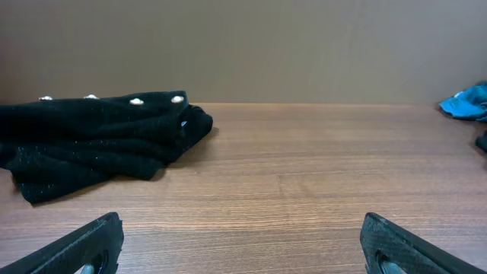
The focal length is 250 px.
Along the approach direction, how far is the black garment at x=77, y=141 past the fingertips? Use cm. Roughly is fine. 23
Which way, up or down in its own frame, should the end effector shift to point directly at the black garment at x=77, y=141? down
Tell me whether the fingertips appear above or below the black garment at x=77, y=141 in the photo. below
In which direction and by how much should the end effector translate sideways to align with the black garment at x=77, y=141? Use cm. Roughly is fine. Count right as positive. -23
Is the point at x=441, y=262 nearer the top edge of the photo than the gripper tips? no
